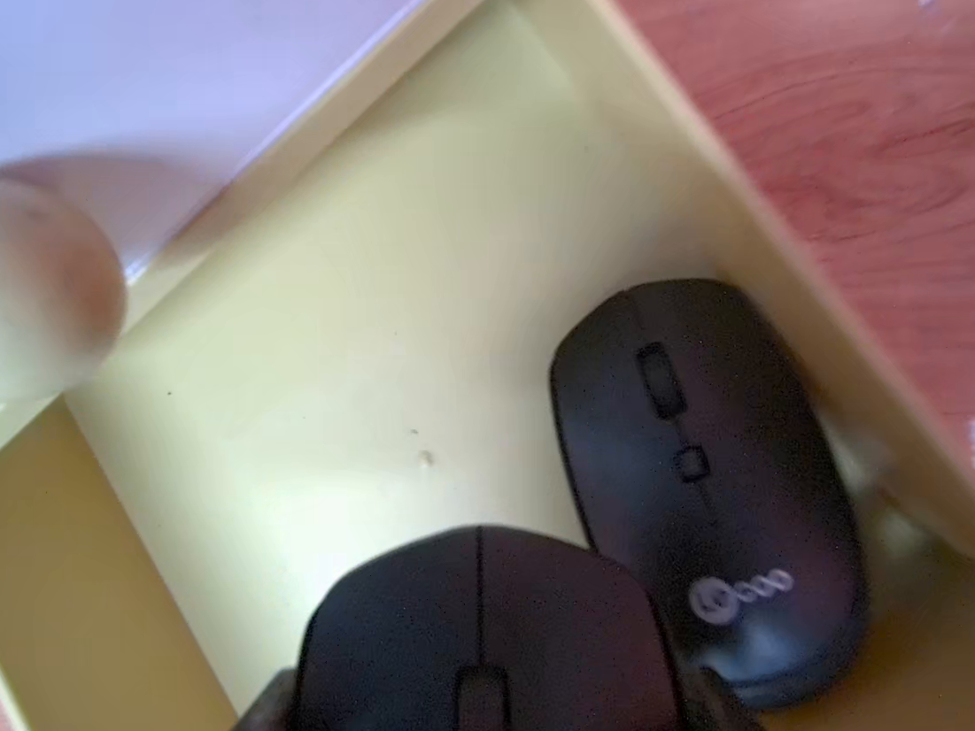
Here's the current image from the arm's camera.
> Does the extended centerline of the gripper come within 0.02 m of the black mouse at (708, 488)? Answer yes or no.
no
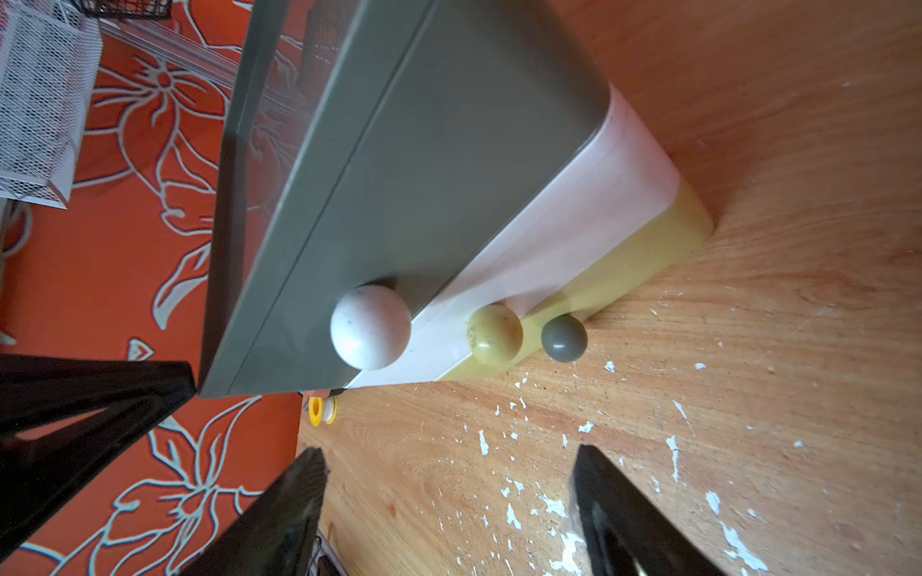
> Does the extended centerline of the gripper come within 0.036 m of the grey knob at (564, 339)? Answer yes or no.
no
